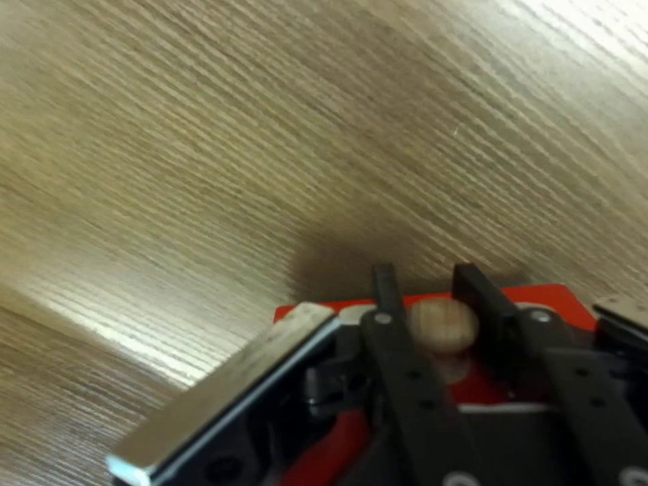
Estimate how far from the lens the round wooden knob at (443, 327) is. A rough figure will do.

6 inches

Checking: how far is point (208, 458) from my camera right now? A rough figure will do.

4 inches

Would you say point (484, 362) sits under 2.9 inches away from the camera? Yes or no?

no

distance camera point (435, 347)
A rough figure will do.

6 inches

